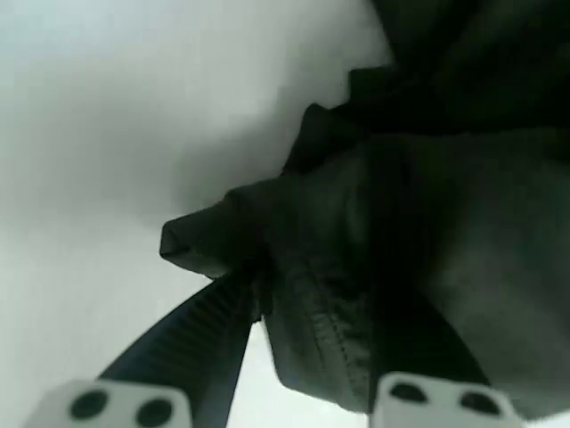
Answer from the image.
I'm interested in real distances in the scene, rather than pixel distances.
* **Euclidean the point at (180, 414)–the point at (91, 350):** 11.8cm.
* **the point at (91, 350) distance to camera:** 16.7cm.
* **the point at (193, 383)–the point at (462, 370) distance:** 5.6cm.
* **camera range to the point at (113, 410):** 6.9cm.
